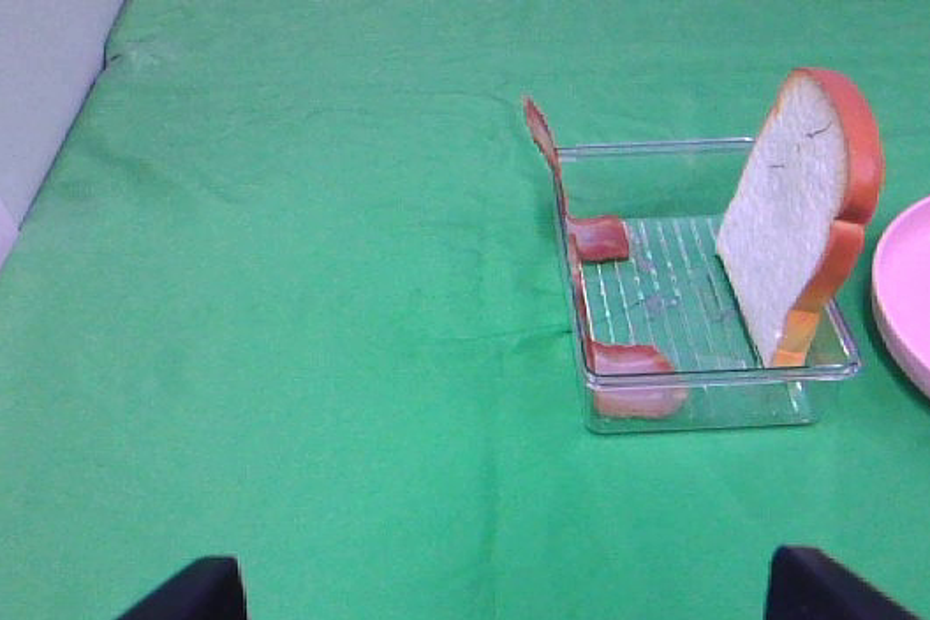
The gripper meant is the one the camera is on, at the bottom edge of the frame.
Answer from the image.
remaining gripper advance to the upright bread slice?
326 mm

In the end effector frame, what up/down move lines me up with the upright bread slice?
9 mm up

What is the lateral distance, with direction, from the gripper tips to the upright bread slice?
150 mm right

